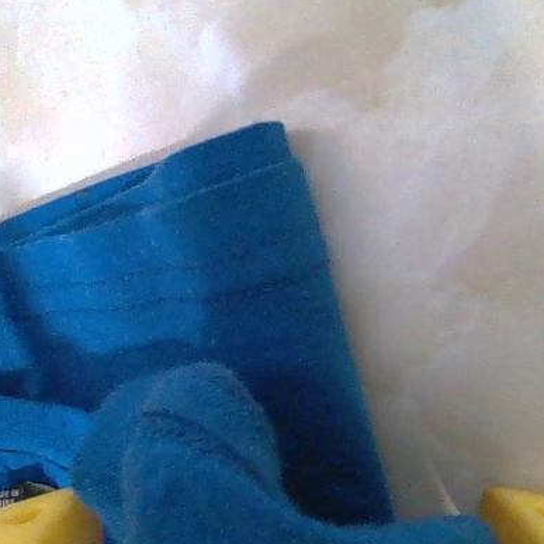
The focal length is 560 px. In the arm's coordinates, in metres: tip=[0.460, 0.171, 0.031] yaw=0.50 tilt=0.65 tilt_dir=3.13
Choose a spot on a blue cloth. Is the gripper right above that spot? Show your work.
Blue cloth: at (176, 468)
Spot straight below the gripper: (290, 515)
Error right in the image ≈ -0.005 m
Error up in the image ≈ 0.016 m
Image right, in the arm's axes = (cos(yaw), sin(yaw)) = (cos(0.50), sin(0.50)) = (0.878, 0.479)
Image up, in the arm's axes = (-sin(yaw), cos(yaw)) = (-0.479, 0.878)
Move = error right × image right + error up × image up = -0.005 × (0.878, 0.479) + 0.016 × (-0.479, 0.878) = (-0.012, 0.012) m
Goal = tip + move = (0.460, 0.171) + (-0.012, 0.012) = (0.448, 0.183) m
Distance to move = √((-0.012)² + 0.012²) = 0.017 m
Lined up (within 0.02 m)? 0.017 < 0.02, so yes
